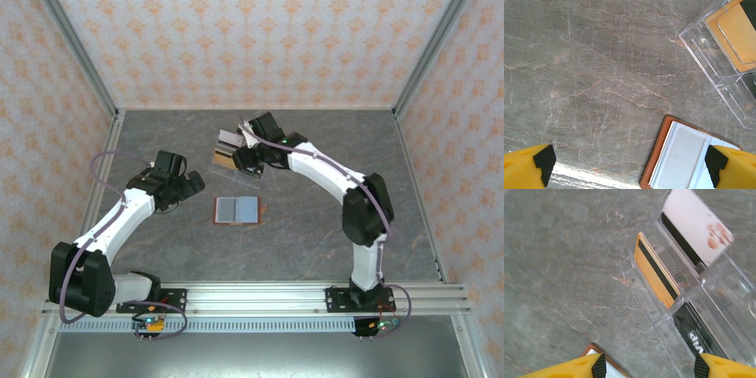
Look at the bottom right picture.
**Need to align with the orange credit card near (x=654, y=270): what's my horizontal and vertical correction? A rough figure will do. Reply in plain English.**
The in-plane displacement between the gripper axis and the orange credit card near (x=654, y=270) amounts to 1 centimetre to the right and 1 centimetre up.

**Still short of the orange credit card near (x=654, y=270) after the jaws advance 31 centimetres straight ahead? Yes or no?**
no

